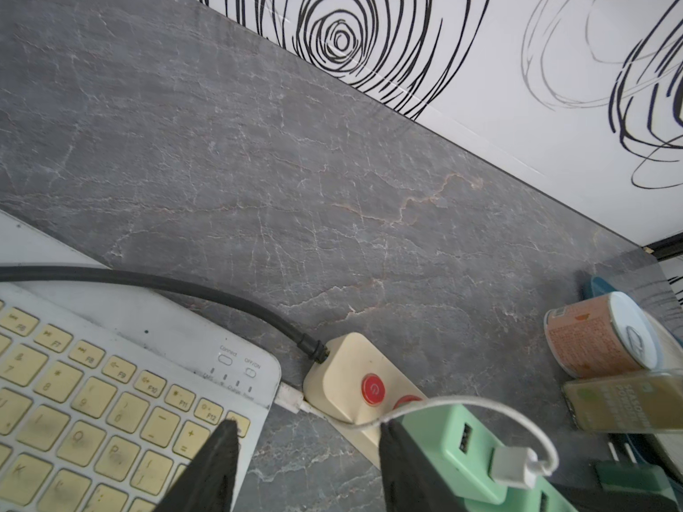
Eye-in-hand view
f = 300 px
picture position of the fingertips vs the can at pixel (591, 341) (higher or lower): lower
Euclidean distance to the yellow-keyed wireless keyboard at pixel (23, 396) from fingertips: 13.7 cm
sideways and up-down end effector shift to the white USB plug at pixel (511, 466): right: 8.8 cm, down: 4.7 cm
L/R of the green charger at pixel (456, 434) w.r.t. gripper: right
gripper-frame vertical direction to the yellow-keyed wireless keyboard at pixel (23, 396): down
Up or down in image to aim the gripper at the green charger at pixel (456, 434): down
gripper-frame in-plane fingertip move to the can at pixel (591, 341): right: 27.6 cm, down: 11.3 cm
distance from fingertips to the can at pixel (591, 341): 34.1 cm
